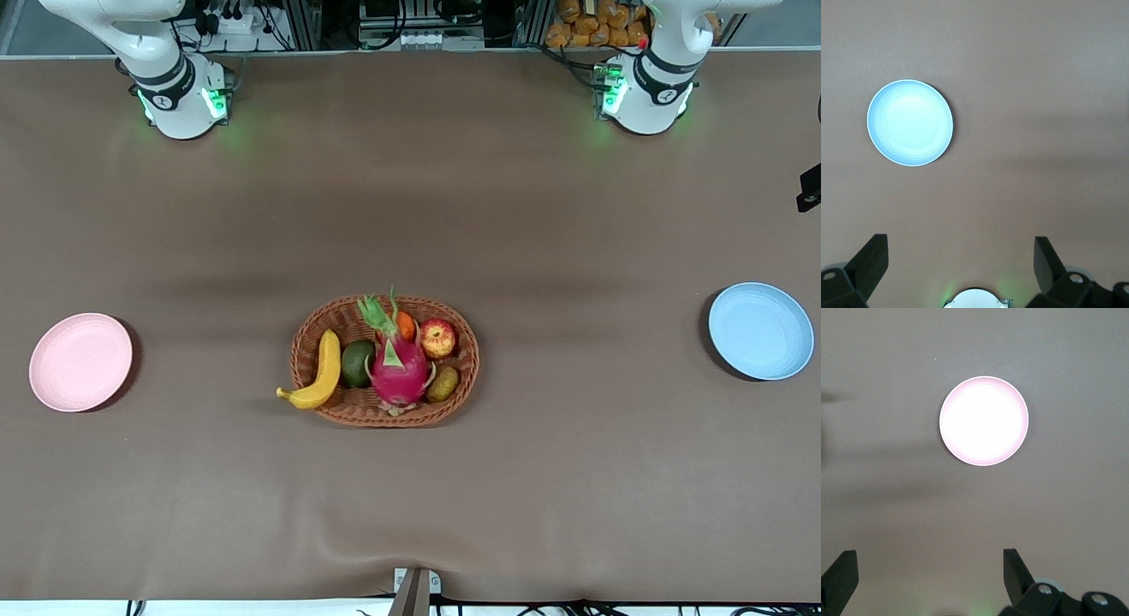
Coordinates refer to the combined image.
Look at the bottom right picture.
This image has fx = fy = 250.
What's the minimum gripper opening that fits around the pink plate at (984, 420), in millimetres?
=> 199mm wide.
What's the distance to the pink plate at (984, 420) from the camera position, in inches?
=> Around 22in.
